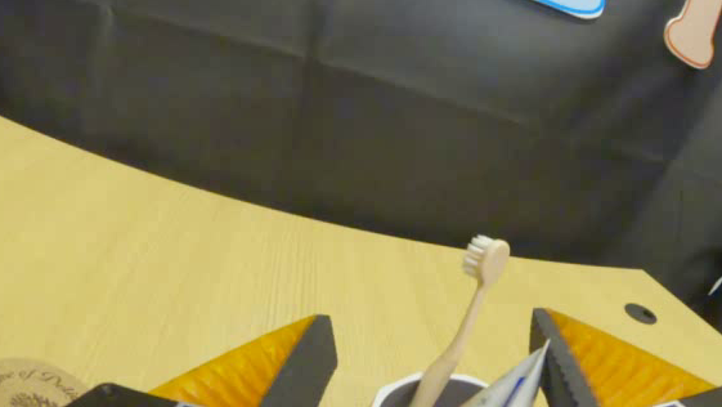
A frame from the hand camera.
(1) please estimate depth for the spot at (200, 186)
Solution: Approx. 65.3 centimeters.
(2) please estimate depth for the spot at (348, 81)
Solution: Approx. 60.4 centimeters.
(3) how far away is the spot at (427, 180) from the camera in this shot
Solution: Approx. 67.5 centimeters.
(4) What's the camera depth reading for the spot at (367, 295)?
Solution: Approx. 44.4 centimeters.
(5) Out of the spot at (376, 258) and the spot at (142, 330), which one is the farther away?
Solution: The spot at (376, 258).
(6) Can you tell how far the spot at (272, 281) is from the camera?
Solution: Approx. 41.8 centimeters.
